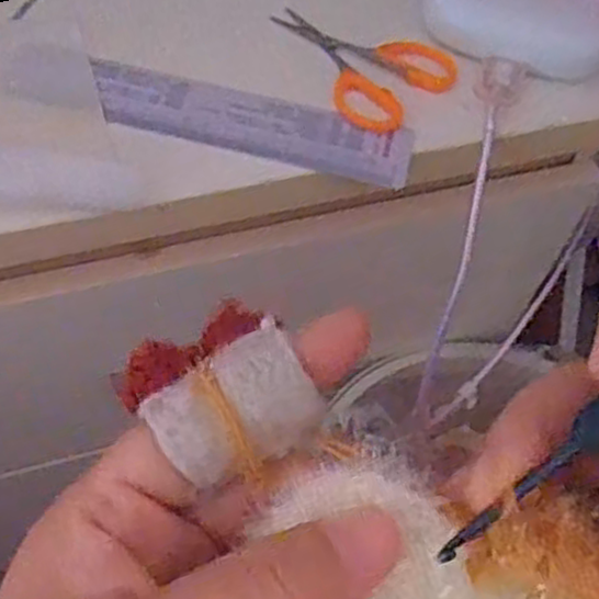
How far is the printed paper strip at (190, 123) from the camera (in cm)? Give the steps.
Edges: (11, 66), (409, 163)
True span ≈ 19.4 cm
Span in the image = √((409 - 11)² + (163 - 66)²) = 410 px
Focal length ≈ 810 px
Distance = focal length · true span / span in the image = 810 · 19.4 / 410 = 38.3 cm
